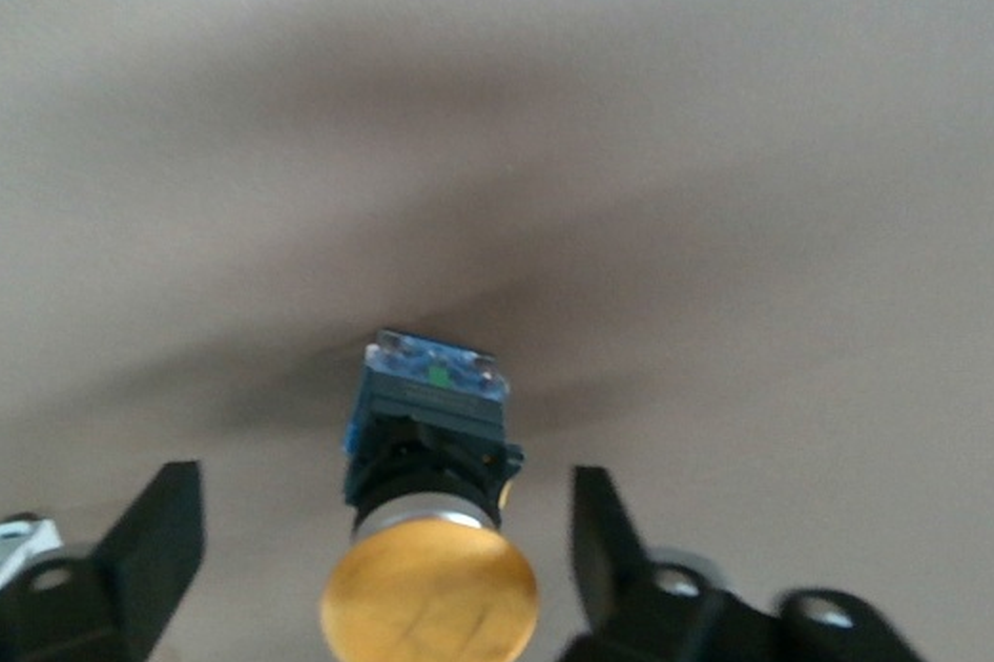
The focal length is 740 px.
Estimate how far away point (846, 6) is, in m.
0.176
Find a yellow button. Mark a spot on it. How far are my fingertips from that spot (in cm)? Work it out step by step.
Where the fingertips would meet: pixel (393, 495), depth ≈ 16.4 cm
Yellow button: pixel (430, 599), depth ≈ 12.7 cm
Ahead = object depth - fingertip depth = 12.7 - 16.4 = -3.7 cm
Right of the fingertips ≈ 0.9 cm
Down from the fingertips ≈ 0.5 cm
Straight-line distance = √(ahead² + right² + down²) = √((-3.7)² + 0.9² + 0.5²) = 3.8 cm
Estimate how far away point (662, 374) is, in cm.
20.2
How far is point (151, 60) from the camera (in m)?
0.177
